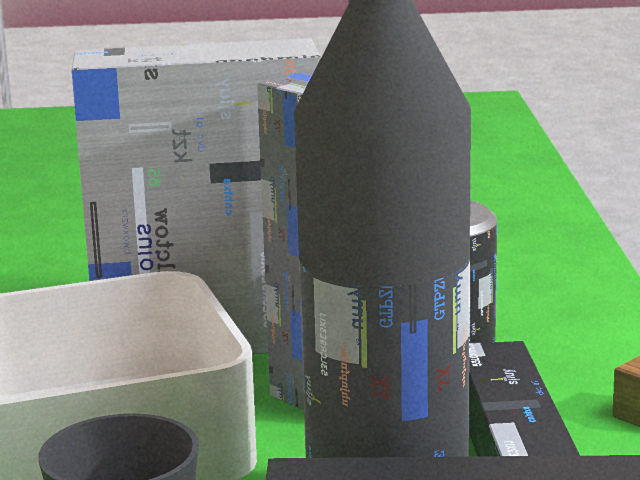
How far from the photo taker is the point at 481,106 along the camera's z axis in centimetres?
164.8

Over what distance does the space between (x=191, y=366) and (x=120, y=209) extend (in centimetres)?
11.5

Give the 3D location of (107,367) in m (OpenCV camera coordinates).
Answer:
(-0.141, 0.085, 0.999)

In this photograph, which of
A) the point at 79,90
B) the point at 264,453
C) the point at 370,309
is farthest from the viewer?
the point at 79,90

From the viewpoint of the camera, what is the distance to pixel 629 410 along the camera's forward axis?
0.924 meters

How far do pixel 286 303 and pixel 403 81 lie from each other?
0.262m

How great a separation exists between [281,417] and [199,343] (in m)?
0.082

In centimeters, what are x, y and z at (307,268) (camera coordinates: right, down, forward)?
(-0.6, 1.4, 75.8)

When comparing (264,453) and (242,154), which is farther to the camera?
(242,154)

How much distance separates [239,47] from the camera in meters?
1.005

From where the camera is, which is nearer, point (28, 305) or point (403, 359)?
point (403, 359)

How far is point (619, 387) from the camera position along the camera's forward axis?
36.43 inches

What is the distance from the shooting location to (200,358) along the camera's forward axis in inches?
39.13

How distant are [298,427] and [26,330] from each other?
0.622ft

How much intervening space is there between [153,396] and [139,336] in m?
0.164

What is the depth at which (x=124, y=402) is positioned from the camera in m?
0.834

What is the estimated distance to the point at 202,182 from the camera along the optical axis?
3.263 ft

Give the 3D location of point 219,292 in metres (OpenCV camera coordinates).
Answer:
(-0.068, 0.036, 1.022)

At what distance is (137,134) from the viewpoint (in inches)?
38.53

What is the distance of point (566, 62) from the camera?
447.9cm

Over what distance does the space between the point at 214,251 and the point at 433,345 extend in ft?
0.961

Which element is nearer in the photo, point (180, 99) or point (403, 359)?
point (403, 359)

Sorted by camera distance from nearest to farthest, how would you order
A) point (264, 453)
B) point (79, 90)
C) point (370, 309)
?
point (370, 309) < point (264, 453) < point (79, 90)
